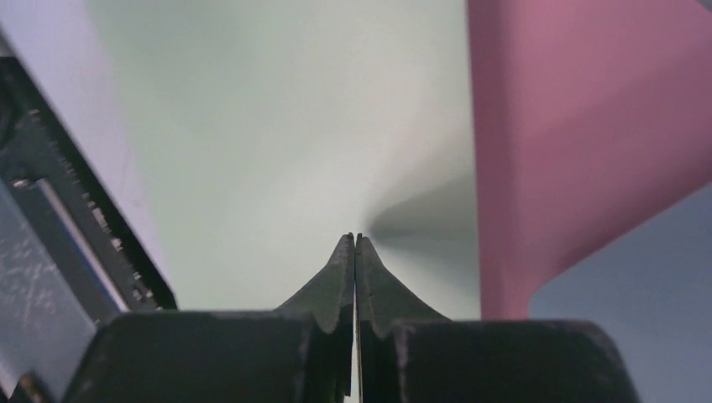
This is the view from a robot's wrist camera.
Q1. Say whether the surface at (489,305) is located less than 73 millimeters from the camera that shot this.
A1. nope

Q2. Assess if the surface at (613,280) is at a larger distance from the camera than the surface at (121,272).
A2. nope

Q3. Depth reading at the surface at (662,220), in mm?
A3. 114

